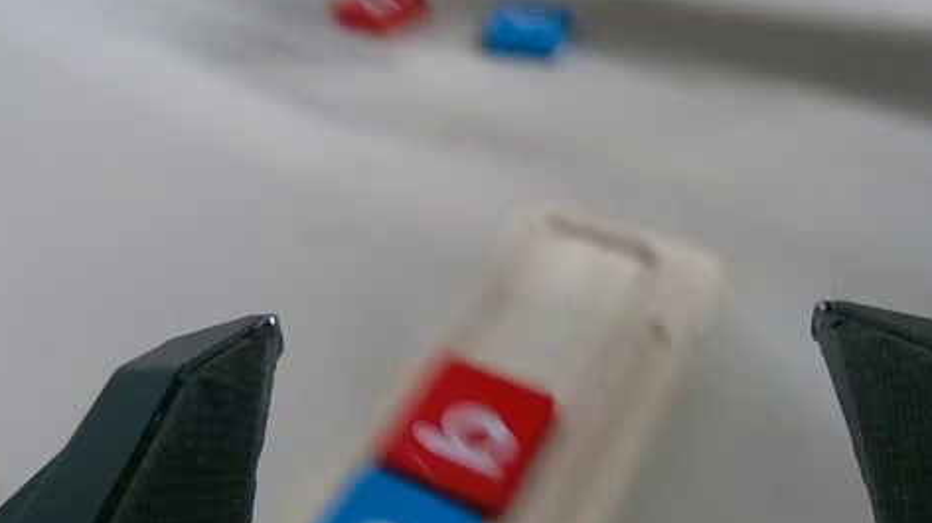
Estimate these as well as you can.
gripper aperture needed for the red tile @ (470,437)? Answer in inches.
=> 1
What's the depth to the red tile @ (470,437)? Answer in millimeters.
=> 167
